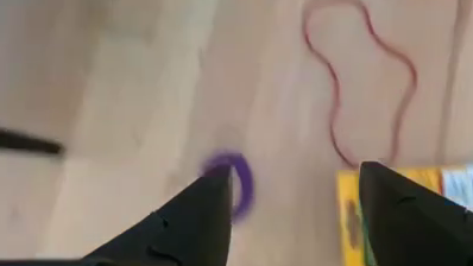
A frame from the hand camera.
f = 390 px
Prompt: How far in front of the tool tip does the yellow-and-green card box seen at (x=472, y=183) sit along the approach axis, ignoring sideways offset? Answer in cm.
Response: 13.5 centimetres

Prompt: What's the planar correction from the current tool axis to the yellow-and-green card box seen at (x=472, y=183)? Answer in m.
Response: 0.138 metres to the right, 0.083 metres down

